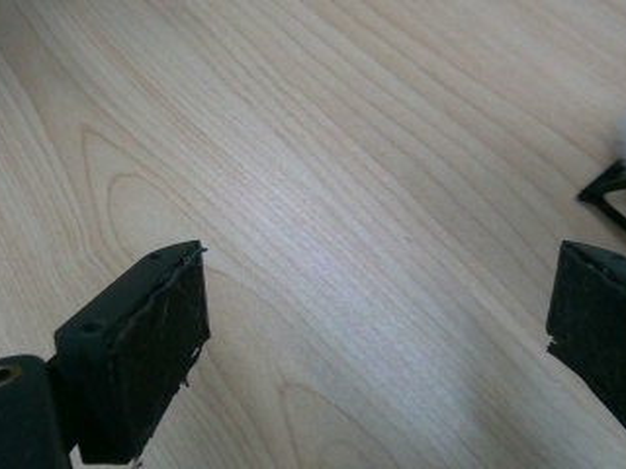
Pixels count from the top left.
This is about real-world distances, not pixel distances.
[request] Determine the distance from the spot at (196, 200) to the spot at (589, 303). Roughly is fine. Say it as you would aloud.
[reply] Twelve centimetres
[request] Which is closer to where the photo was taken from, the spot at (315, 206) or the spot at (51, 133)?
[reply] The spot at (315, 206)
[request] Is it the case that the spot at (196, 200) is closer to the camera than the spot at (589, 303)? Write 1 for yes and 0 for no.
[reply] 0
[request] What's the depth of the spot at (409, 399) in this frame? Roughly is fine. Say it as you would aloud.
[reply] Twelve centimetres
[request] Report the depth value at the spot at (53, 286). Roughly is fine. Say it as you would aloud.
[reply] Fourteen centimetres
[request] Looking at this photo, what's the depth of the spot at (20, 229)? Roughly is fine. Say it as you would aloud.
[reply] Sixteen centimetres
[request] distance between the spot at (20, 229) and the spot at (53, 286)? Roughly is fine. Say it as you would aloud.
[reply] Three centimetres
